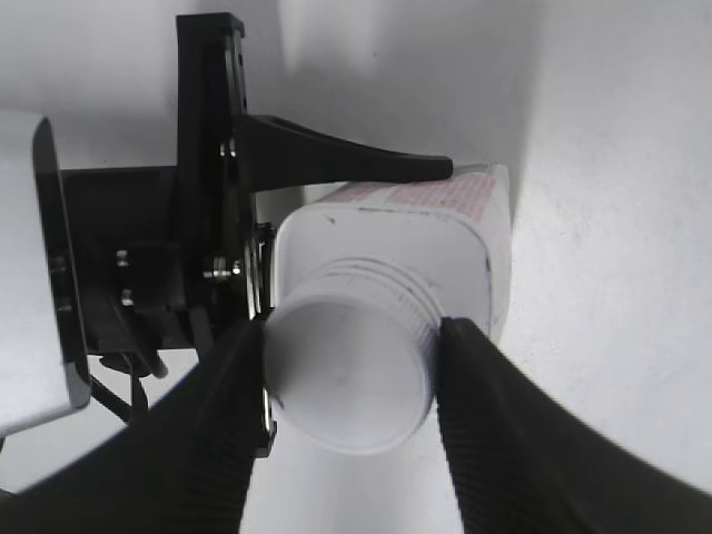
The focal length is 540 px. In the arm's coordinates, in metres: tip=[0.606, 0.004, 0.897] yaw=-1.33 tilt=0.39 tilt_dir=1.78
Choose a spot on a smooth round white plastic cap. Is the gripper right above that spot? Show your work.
Smooth round white plastic cap: at (347, 379)
Going straight down, the gripper lands at: (353, 361)
Error right in the image ≈ 0.000 m
Error up in the image ≈ -0.002 m
Image right, in the arm's axes = (cos(yaw), sin(yaw)) = (cos(-1.33), sin(-1.33)) = (0.238, -0.971)
Image up, in the arm's axes = (-sin(yaw), cos(yaw)) = (0.971, 0.238)
Move = error right × image right + error up × image up = 0.000 × (0.238, -0.971) + (-0.002) × (0.971, 0.238) = (-0.002, 0.000) m
Goal = tip + move = (0.606, 0.004) + (-0.002, 0.000) = (0.604, 0.004) m
Length of the move = √((-0.002)² + 0.000²) = 0.002 m
Lined up (within 0.02 m)? 0.002 < 0.02, so yes
